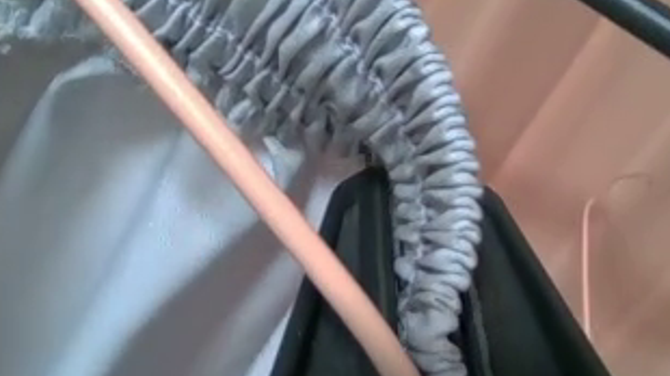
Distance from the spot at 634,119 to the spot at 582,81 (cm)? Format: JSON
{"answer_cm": 5.7}
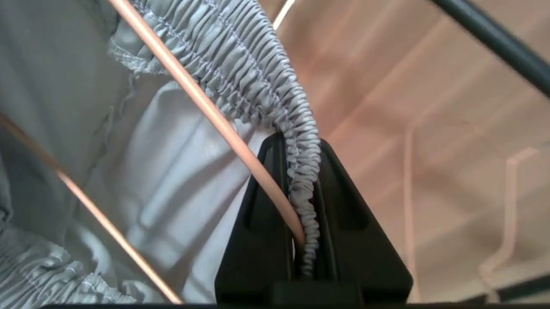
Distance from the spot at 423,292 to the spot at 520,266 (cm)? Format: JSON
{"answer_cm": 26.2}
